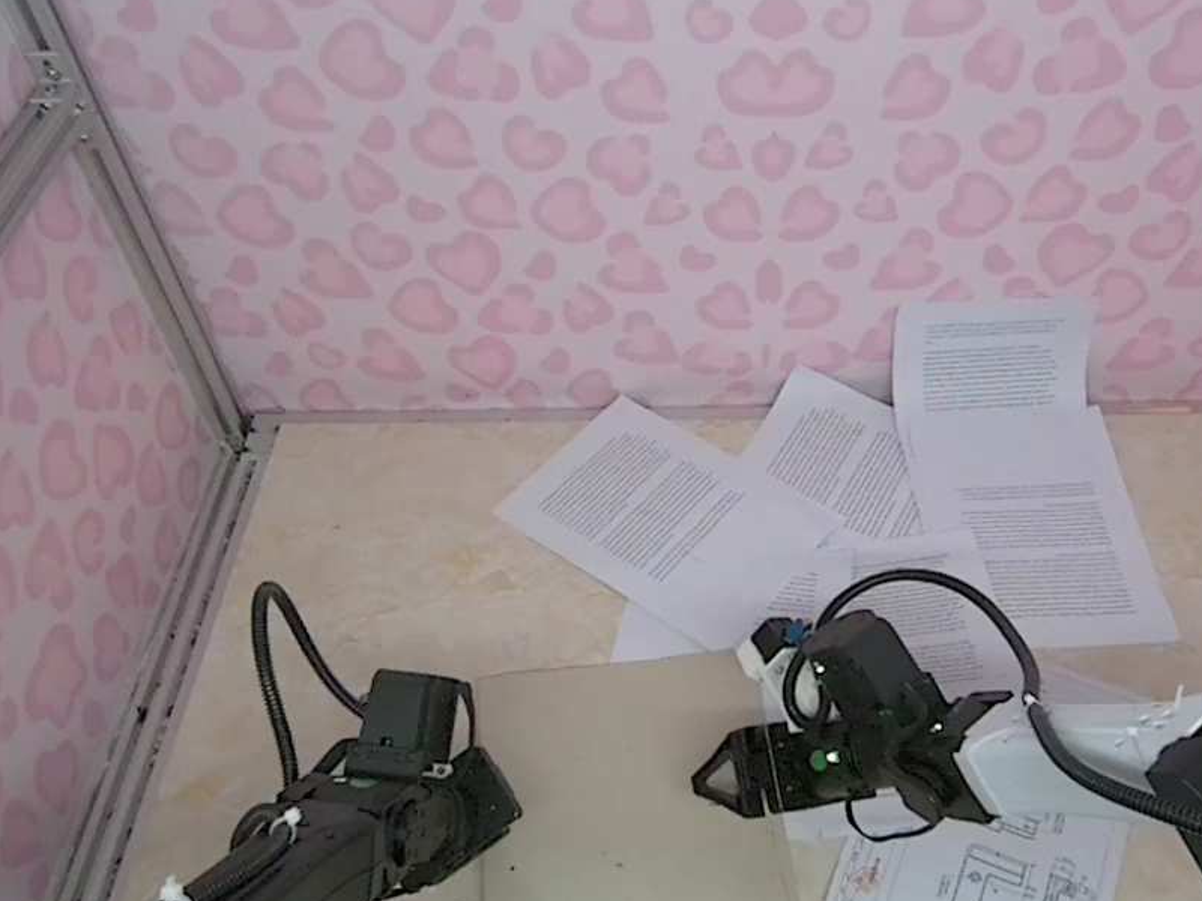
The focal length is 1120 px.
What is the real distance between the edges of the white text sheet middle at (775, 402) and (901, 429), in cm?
14.0
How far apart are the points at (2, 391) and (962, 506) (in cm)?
86.5
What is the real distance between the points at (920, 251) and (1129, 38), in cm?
26.1
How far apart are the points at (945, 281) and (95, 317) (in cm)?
80.9
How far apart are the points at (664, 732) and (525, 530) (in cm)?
27.3
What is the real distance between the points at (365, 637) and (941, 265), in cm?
67.0
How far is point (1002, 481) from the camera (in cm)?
117.6
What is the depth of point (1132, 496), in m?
1.153
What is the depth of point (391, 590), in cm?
109.4
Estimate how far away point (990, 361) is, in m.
1.208
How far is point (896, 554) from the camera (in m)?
1.110
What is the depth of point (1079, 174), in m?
1.051
